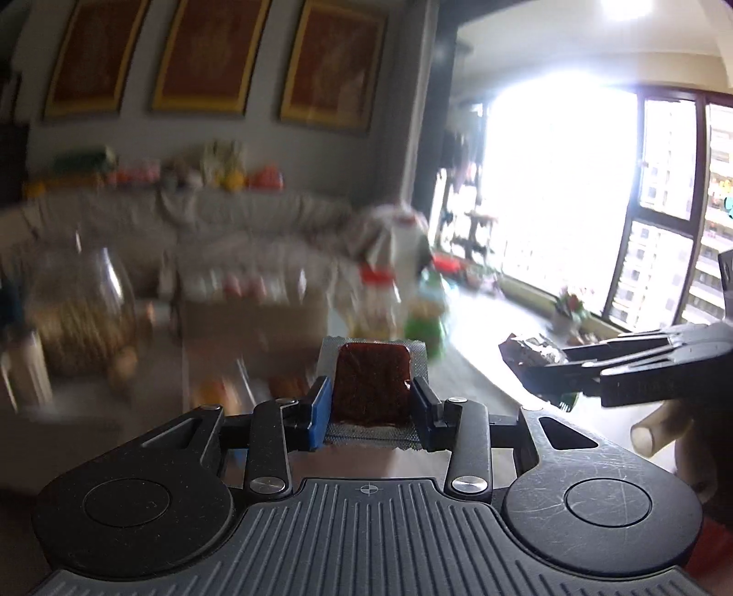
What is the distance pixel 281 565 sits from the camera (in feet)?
0.133

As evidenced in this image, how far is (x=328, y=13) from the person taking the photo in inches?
72.78

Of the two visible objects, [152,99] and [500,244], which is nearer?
[152,99]

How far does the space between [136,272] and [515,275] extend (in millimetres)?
3266

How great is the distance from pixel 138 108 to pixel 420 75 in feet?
6.247

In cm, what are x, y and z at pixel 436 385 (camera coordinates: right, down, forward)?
(11.4, 13.4, 54.4)

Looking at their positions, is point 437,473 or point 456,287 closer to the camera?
point 437,473

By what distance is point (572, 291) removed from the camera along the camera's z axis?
101.03 inches

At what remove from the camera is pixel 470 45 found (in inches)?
108.67

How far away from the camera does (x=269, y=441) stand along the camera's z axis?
78mm

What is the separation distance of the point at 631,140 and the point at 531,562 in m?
3.278

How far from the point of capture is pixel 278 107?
2.022m

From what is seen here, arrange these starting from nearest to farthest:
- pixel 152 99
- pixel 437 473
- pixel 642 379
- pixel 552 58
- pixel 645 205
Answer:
pixel 642 379, pixel 437 473, pixel 152 99, pixel 645 205, pixel 552 58

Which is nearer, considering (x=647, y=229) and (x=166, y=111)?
(x=166, y=111)

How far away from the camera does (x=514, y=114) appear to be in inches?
115.15

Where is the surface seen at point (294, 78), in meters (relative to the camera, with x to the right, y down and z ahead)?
(-0.504, -1.563, 1.980)

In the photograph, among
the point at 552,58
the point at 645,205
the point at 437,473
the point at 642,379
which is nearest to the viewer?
the point at 642,379

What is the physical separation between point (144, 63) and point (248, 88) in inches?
31.88

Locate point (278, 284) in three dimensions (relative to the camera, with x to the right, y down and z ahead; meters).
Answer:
(-0.142, -0.029, 0.535)

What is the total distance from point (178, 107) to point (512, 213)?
10.238 feet

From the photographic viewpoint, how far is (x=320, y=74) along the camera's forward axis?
203.5cm

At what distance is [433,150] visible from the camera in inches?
87.13

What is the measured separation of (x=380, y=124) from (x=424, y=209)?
74.2 cm
